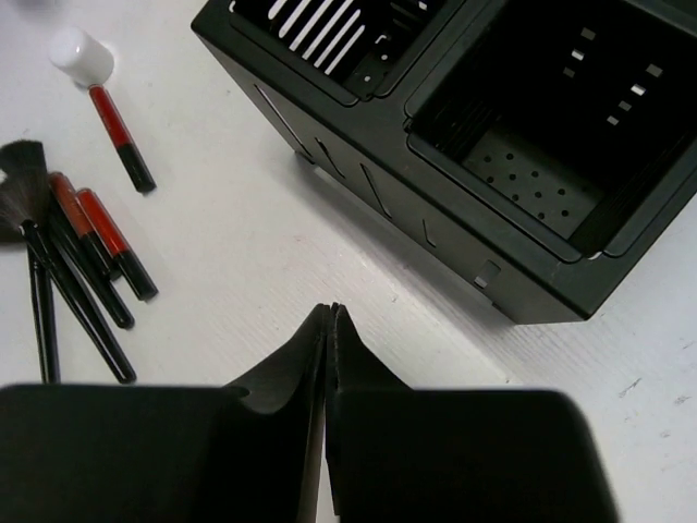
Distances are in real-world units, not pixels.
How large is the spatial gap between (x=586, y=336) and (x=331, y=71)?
8.35 inches

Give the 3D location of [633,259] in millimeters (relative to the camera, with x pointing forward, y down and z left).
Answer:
(125, -2, -84)

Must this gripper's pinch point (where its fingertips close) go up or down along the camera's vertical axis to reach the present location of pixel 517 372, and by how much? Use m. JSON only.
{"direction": "down", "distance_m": 0.044}

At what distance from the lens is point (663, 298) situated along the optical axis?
0.235 metres

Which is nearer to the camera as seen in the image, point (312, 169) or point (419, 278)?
point (419, 278)

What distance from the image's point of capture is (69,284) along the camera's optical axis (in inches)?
12.18

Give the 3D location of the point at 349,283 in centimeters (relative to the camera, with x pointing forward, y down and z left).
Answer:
(27.6, 1.0, 0.0)

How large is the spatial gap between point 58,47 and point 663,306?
448mm

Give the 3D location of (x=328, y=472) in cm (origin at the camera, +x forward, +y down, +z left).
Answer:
(5.8, 2.8, 0.3)

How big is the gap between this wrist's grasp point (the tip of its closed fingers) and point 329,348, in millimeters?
45

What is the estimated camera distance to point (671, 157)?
0.437ft

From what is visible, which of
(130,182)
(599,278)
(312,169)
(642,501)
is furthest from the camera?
(130,182)

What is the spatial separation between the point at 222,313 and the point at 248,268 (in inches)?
1.40

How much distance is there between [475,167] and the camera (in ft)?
0.807

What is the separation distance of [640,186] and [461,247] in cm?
6.3

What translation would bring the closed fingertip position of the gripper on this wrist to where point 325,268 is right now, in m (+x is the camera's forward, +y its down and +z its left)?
(0.131, -0.016, 0.009)

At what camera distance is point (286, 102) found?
0.550 feet

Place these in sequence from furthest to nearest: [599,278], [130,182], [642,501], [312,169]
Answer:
[130,182], [312,169], [642,501], [599,278]

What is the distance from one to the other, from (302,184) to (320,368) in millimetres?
215

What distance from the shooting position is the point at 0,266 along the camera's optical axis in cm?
34.2

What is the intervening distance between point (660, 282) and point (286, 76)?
0.227 metres

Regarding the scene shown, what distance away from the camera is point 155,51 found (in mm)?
338

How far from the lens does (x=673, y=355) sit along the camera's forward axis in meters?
0.230

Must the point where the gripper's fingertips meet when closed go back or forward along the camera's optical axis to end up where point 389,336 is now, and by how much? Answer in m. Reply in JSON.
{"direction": "forward", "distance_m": 0.116}

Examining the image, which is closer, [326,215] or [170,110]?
[326,215]

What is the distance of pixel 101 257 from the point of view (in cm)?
30.8

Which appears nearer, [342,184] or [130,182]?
[342,184]
